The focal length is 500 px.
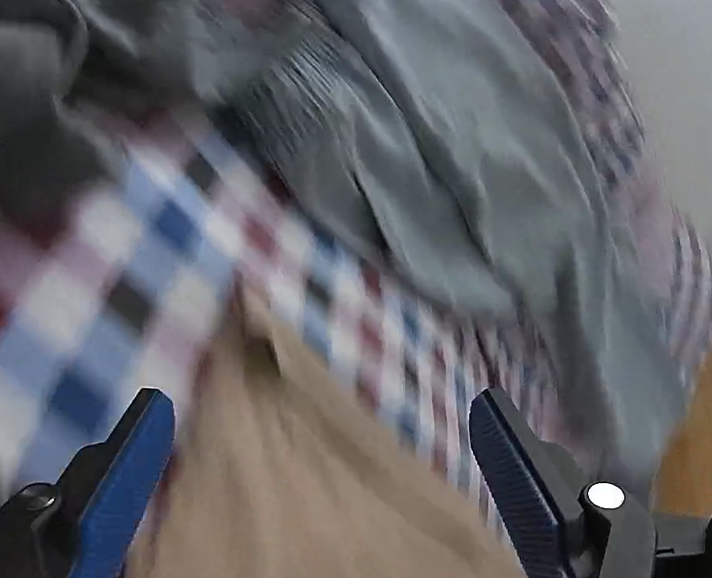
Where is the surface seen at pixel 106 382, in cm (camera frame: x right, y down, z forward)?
(-9.1, 3.5, 16.4)

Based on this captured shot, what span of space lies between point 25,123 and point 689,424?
1.386 meters

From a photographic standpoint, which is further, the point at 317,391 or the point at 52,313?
the point at 317,391

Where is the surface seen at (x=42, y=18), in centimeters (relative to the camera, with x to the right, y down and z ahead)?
(-9.5, -8.3, 11.3)

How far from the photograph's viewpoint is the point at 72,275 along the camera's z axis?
0.165 metres

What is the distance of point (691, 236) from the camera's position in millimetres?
809

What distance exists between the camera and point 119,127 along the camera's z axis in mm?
206

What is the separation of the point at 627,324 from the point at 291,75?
25.47 inches

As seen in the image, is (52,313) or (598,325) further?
(598,325)

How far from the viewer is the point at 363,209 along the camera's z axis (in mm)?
352

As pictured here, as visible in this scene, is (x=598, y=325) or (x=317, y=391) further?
(x=598, y=325)

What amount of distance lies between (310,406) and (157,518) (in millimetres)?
108

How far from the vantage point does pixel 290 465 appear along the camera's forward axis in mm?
226

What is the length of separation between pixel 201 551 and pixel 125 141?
0.182 meters

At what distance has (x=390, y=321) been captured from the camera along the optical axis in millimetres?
358

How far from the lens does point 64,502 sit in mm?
69

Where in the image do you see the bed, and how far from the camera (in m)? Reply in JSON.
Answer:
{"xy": [134, 256], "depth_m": 0.194}

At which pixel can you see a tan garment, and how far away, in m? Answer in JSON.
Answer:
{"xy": [327, 554], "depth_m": 0.214}

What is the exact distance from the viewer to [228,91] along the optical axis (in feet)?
0.805
